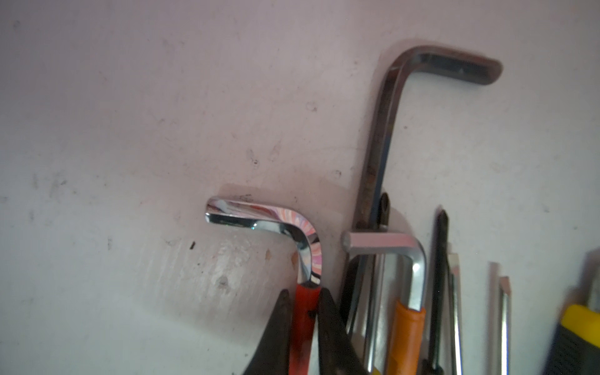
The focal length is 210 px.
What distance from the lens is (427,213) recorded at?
95 millimetres

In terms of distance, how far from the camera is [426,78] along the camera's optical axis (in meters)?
0.09

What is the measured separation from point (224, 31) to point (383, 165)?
85 millimetres

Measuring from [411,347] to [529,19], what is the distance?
0.14 m

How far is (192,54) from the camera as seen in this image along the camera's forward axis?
0.09 metres

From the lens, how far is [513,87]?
3.58 inches

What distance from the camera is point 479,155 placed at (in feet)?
0.31

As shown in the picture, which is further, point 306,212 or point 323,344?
point 306,212

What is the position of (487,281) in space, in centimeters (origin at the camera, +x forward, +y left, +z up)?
(9.8, -8.7, -4.3)

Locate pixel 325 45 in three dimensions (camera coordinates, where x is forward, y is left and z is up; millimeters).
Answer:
(89, -10, 55)

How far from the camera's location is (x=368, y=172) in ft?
0.29

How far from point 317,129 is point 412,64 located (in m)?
0.04

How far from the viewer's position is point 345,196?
0.309 ft

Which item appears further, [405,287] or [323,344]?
[405,287]

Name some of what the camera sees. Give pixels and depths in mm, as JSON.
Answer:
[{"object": "red hex key", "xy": [310, 259], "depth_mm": 84}]

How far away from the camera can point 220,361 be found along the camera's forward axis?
10.0 centimetres

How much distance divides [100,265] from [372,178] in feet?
0.42

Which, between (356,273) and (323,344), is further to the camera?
(356,273)
